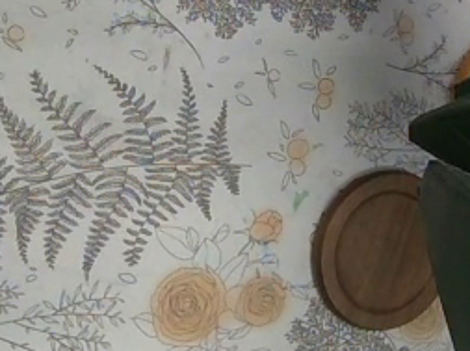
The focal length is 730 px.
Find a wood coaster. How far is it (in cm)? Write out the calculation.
Position in the image: (372, 272)
Edges: (358, 178), (382, 328)
Span in pixels = sqrt((382 - 358)**2 + (328 - 178)**2) = 152 px
True span ~ 8.8 cm
Depth = focal length * true span / span in pixels = 730 * 8.8 / 152 = 42.3 cm
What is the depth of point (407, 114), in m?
0.412
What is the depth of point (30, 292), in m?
0.339
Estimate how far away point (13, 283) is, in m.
0.336
